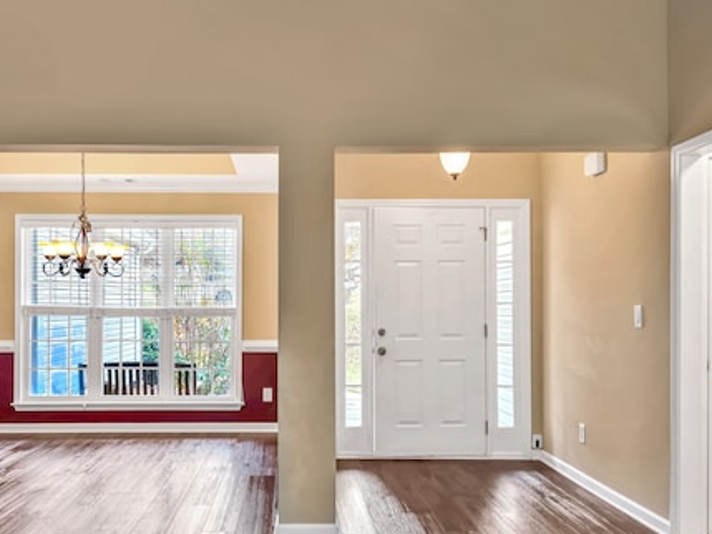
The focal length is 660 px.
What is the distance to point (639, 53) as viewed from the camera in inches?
152

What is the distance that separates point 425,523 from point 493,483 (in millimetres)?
1075

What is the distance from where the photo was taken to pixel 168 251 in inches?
256

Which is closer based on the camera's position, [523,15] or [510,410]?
[523,15]

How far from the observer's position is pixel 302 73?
3.68 metres

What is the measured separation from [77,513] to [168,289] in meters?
2.97

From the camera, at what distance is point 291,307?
3627 millimetres

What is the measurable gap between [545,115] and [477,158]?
1.79m

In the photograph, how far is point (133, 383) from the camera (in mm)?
6389

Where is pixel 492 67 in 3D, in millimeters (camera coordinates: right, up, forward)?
(740, 1099, 3786)

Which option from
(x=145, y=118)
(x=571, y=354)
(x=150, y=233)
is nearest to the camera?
(x=145, y=118)

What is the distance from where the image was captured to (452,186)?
18.4 ft

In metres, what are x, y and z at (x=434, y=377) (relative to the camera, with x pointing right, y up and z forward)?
(0.64, -0.92, 5.47)

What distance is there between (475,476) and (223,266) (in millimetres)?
3181

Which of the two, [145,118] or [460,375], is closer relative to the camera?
[145,118]

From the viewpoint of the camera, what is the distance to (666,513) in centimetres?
377

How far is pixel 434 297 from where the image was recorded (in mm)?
5510

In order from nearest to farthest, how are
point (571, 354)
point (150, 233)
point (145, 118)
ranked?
point (145, 118)
point (571, 354)
point (150, 233)

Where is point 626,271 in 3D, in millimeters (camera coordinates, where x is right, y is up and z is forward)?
(1675, -34, 4279)

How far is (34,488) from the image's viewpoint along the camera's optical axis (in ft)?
14.1

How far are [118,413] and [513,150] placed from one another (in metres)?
4.60

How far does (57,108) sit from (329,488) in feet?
8.45

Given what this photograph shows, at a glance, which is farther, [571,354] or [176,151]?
[571,354]
